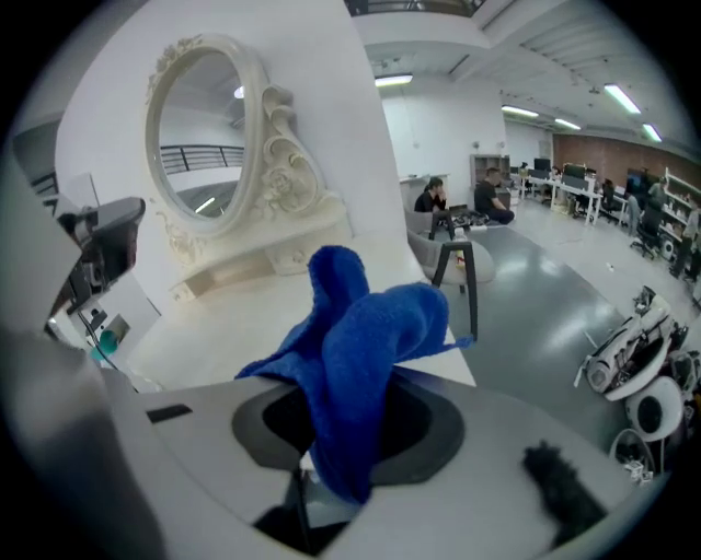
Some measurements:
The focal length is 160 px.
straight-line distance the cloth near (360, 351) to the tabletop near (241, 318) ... 29.4 cm
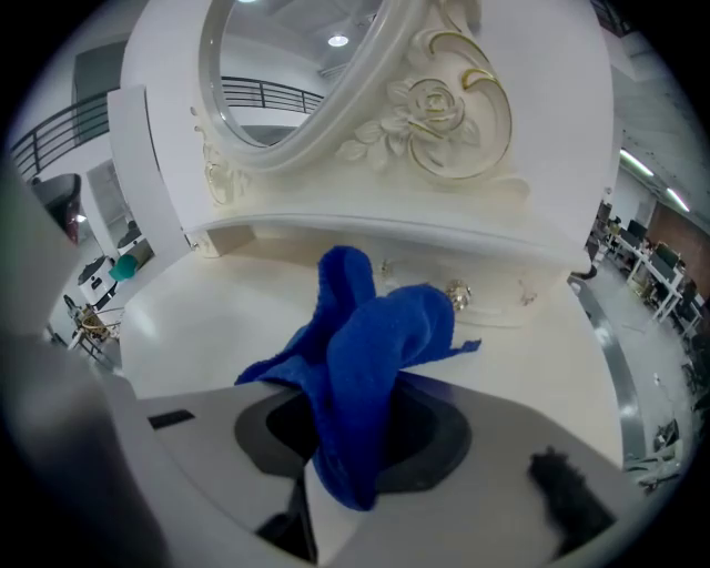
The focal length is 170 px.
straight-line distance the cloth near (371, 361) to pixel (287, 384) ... 4.3 cm
